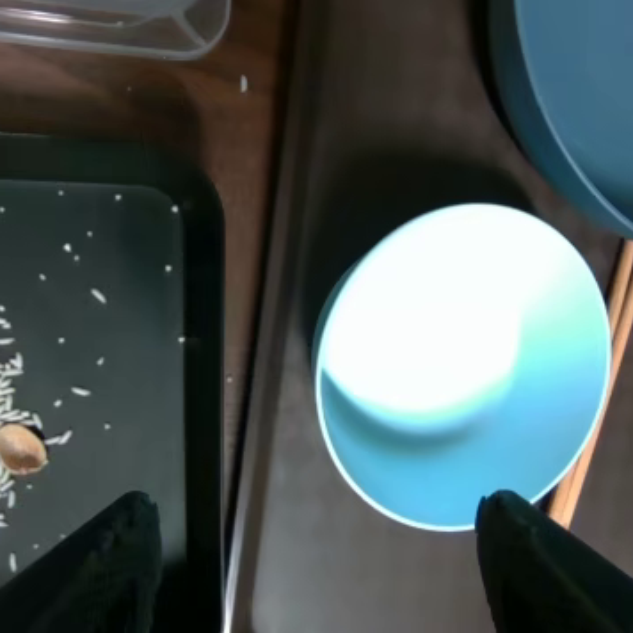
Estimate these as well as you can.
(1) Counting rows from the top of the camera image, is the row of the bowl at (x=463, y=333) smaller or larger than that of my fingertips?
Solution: The row number is smaller for the bowl at (x=463, y=333).
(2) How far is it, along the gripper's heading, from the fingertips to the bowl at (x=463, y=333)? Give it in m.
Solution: The along-axis distance from the fingertips to the bowl at (x=463, y=333) works out to 0.153 m.
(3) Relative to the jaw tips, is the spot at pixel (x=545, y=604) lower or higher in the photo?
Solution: The spot at pixel (x=545, y=604) is lower in the photo.
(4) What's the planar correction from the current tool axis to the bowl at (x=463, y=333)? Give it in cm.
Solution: In gripper coordinates, pointing the fingers straight at the bowl at (x=463, y=333) calls for a shift of 6.5 cm right and 4.5 cm down.
